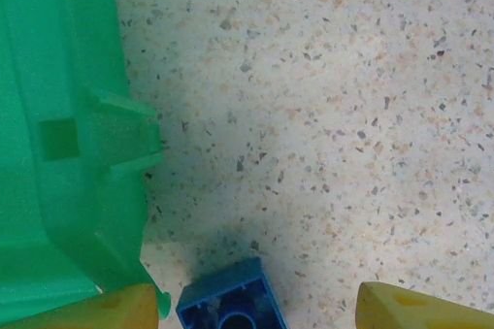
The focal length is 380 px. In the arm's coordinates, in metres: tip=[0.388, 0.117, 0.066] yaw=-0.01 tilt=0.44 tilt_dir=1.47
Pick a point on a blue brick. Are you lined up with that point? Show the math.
Blue brick: at (236, 320)
Where the gripper would land: (250, 255)
Offset right in the picture ≈ -0.006 m
Offset up in the picture ≈ -0.022 m
Picture right, in the arm's axes = (cos(yaw), sin(yaw)) = (cos(-0.01), sin(-0.01)) = (1.000, -0.010)
Picture up, in the arm's axes = (-sin(yaw), cos(yaw)) = (0.010, 1.000)
Move = offset right * picture right + offset up * picture up = -0.006 * (1.000, -0.010) + (-0.022) * (0.010, 1.000) = (-0.006, -0.022) m
New position = tip + move = (0.388, 0.117) + (-0.006, -0.022) = (0.382, 0.095) m
Distance to move = sqrt((-0.006)^2 + (-0.022)^2) = 0.023 m
Lined up (within 0.02 m)? 0.023 >= 0.02, so no
